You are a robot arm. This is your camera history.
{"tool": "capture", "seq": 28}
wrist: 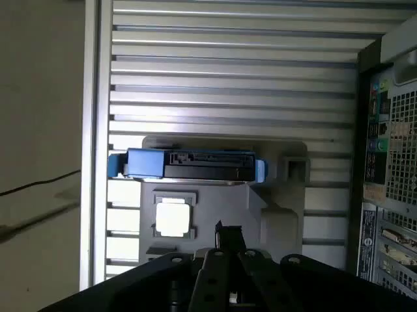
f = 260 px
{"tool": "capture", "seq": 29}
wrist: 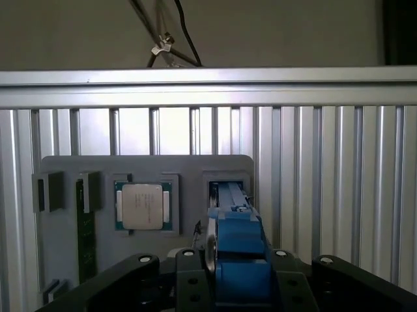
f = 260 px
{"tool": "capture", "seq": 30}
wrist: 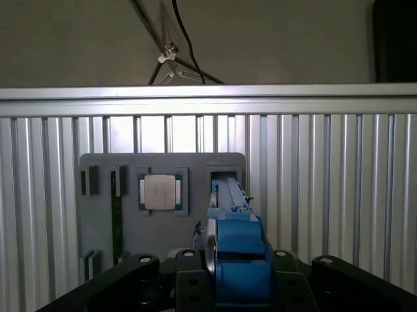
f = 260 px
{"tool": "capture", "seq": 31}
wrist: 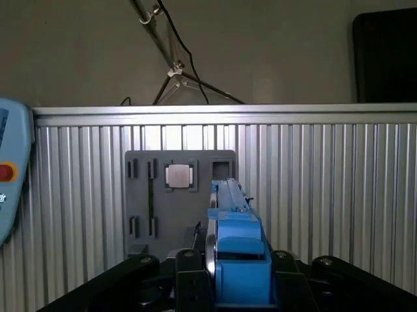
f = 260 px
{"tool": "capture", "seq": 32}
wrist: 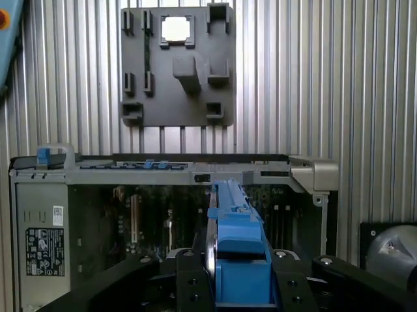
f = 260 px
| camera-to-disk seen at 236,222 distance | 4 in |
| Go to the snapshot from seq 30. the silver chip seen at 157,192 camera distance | 12 in |
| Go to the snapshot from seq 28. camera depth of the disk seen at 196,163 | 7 in |
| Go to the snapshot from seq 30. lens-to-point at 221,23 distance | 43 in |
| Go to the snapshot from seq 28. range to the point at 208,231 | 13 in |
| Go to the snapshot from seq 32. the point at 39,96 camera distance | 19 in |
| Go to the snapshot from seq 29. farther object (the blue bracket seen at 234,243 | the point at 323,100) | The point at 323,100 |
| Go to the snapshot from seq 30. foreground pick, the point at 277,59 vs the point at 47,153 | The point at 47,153 |
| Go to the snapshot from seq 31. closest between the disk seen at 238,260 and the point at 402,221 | The disk seen at 238,260 |
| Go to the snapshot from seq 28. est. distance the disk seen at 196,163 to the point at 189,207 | 6 in |
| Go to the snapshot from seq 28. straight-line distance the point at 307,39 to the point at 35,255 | 56 in |
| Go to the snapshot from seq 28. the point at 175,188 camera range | 13 in |
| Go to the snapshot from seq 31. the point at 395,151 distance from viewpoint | 19 in |
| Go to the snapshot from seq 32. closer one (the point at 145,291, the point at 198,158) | The point at 145,291 |
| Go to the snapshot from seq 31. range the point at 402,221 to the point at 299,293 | 21 in |
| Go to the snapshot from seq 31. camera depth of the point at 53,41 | 51 in |
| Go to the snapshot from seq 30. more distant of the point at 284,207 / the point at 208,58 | The point at 208,58 |
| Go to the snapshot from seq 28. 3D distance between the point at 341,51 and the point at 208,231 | 12 in |
